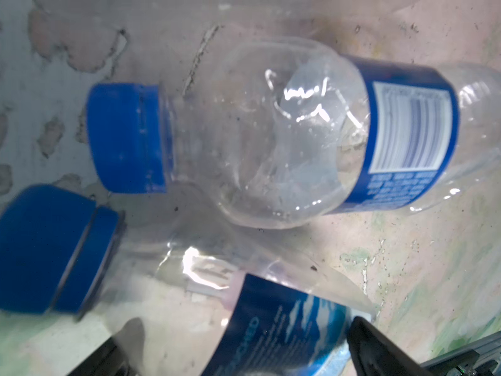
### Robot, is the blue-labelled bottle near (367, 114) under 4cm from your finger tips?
No.

